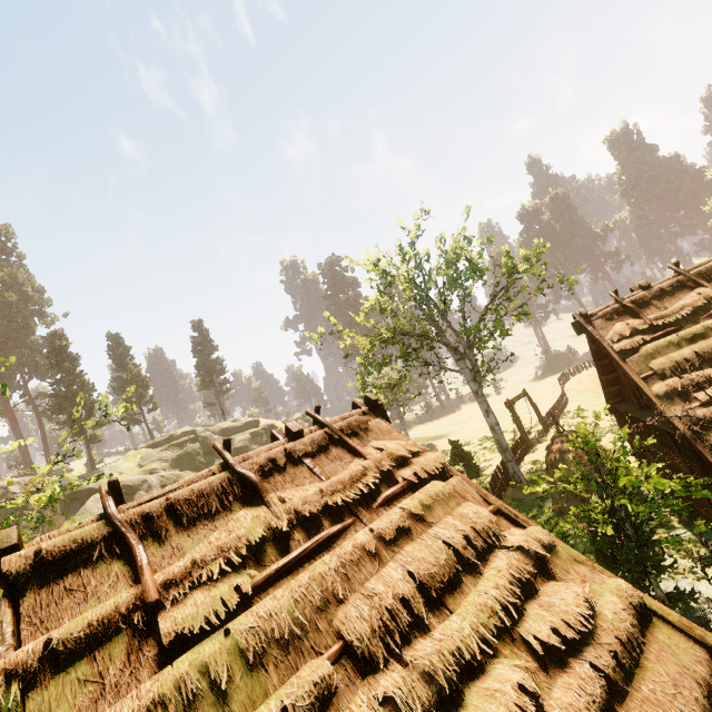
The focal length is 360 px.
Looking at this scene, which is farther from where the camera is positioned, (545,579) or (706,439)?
(706,439)

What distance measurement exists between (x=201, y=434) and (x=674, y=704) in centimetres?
4351

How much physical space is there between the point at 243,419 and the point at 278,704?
45.7 m

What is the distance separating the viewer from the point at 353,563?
4703 millimetres

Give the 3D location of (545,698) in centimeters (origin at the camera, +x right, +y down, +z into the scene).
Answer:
(194, 351, 365)

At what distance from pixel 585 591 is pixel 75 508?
40.2m

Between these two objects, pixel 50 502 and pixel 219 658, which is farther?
pixel 50 502

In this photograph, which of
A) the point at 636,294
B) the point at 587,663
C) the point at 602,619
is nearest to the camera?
the point at 587,663

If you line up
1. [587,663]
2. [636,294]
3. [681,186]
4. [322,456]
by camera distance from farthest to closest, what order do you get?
[681,186] > [636,294] > [322,456] > [587,663]

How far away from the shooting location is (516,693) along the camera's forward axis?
11.6 feet

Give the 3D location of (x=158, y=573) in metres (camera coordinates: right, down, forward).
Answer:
(-2.43, 2.68, 4.39)

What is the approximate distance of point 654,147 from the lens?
74250 millimetres

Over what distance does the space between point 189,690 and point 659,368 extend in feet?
43.7

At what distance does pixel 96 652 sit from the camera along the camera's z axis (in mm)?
3701

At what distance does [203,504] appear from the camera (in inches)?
214

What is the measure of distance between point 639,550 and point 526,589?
5.89 metres

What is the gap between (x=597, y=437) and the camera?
9781 mm

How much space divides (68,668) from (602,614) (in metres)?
5.97

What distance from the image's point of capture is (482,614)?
428cm

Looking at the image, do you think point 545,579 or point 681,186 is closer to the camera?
point 545,579

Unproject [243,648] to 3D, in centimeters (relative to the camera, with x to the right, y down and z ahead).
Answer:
(-118, 304, 371)

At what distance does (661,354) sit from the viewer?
36.3 feet

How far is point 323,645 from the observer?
3930 millimetres
